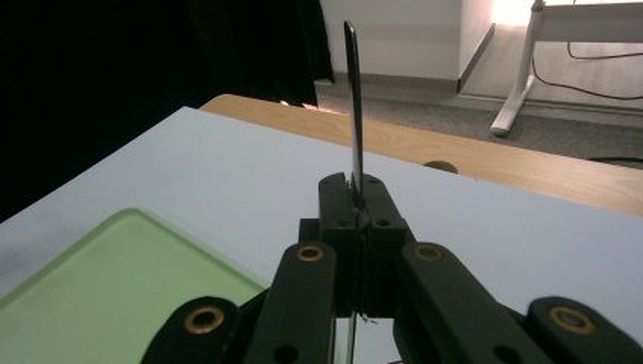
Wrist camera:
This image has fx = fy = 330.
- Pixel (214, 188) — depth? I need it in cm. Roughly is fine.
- Roughly 47cm.
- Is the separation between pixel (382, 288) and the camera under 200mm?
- yes
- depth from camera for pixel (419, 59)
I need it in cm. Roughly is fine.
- Pixel (419, 59) sits about 171cm away.
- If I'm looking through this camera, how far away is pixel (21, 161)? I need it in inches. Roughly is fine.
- I'd estimate 35in.
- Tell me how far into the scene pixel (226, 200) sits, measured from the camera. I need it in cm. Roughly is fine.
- That's 44cm.
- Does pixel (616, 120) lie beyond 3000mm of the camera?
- no
